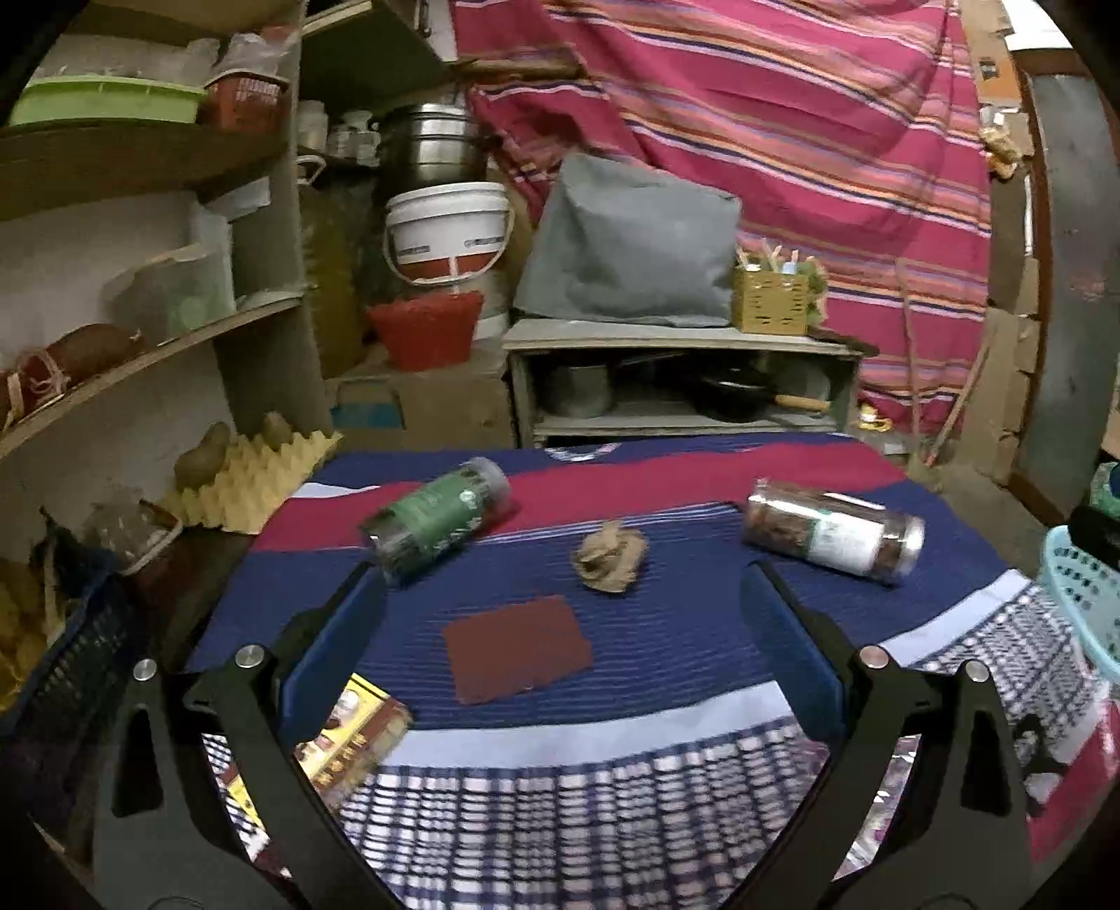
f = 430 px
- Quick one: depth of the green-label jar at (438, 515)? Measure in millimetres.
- I'd estimate 327 millimetres.
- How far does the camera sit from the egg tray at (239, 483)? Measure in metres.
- Estimated at 0.568 metres.
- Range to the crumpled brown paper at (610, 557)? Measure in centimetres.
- Roughly 29.0 centimetres.
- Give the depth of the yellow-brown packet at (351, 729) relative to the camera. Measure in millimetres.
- 177 millimetres or so.
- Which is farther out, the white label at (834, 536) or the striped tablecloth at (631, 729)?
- The white label lies farther out.
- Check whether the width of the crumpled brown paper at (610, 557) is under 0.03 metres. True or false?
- false
